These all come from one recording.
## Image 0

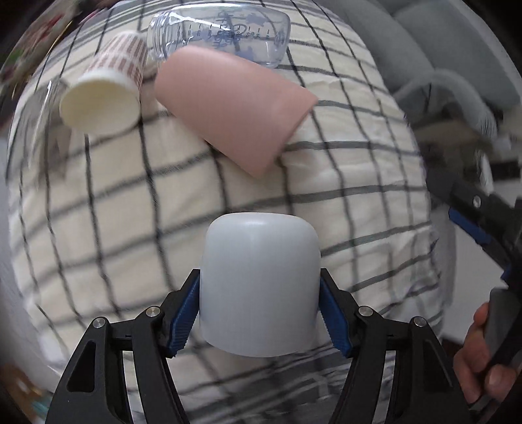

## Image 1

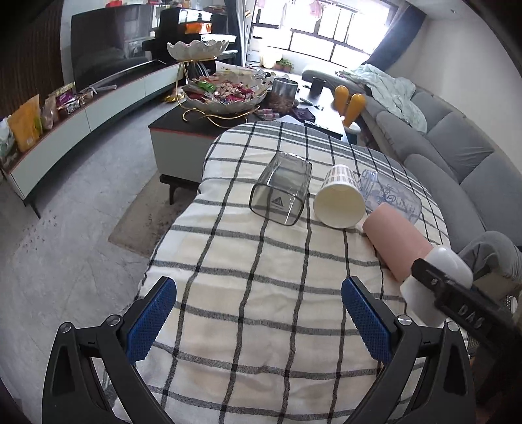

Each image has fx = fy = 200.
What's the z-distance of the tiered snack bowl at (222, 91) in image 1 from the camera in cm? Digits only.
54.7

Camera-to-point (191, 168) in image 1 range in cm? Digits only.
64.7

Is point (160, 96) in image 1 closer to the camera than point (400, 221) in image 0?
No

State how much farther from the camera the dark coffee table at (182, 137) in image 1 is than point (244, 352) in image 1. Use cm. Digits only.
38.8

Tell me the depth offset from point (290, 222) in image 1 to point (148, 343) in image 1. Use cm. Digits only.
-20.4

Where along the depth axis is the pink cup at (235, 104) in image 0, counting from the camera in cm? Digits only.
10.7

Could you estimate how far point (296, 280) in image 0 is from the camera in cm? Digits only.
8.6

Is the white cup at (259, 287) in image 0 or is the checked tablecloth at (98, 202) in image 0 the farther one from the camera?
checked tablecloth

